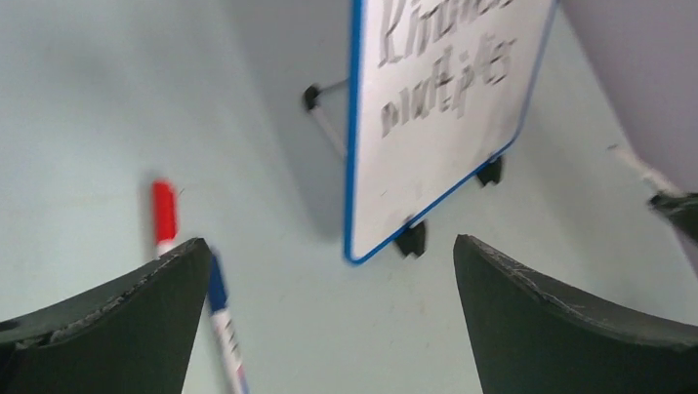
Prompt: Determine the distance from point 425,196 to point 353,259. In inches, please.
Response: 4 in

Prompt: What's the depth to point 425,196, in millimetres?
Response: 355 mm

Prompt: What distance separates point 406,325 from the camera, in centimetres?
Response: 34 cm

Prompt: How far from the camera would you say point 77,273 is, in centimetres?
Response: 23 cm

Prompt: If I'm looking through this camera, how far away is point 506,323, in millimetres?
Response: 105 mm

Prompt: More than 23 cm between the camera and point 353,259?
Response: yes

